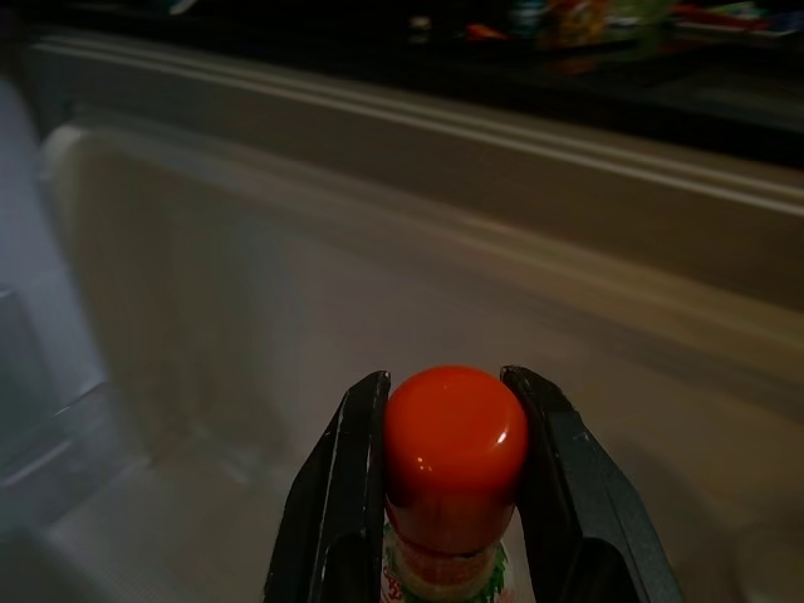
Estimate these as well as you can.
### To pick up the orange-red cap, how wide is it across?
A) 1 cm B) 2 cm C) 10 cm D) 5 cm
B

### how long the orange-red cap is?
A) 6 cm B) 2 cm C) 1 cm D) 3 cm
D

